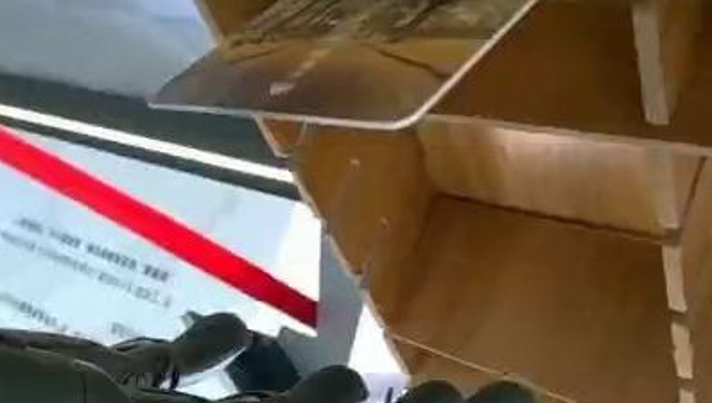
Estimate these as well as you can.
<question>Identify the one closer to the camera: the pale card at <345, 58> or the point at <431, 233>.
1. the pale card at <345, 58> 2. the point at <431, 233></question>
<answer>1.</answer>
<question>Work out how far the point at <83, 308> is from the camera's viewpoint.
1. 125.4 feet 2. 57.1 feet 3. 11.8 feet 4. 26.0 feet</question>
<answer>3.</answer>
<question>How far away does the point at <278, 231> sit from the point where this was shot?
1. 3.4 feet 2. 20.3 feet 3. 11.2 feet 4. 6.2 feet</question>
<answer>3.</answer>
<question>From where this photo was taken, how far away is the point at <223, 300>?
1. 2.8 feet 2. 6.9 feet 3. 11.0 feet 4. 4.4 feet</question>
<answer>3.</answer>
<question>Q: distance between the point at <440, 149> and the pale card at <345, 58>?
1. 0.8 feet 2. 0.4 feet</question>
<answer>2.</answer>
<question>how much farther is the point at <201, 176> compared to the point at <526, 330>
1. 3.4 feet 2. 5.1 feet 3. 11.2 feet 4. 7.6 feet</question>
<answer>3.</answer>
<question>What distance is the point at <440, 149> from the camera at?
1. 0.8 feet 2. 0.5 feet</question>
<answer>1.</answer>
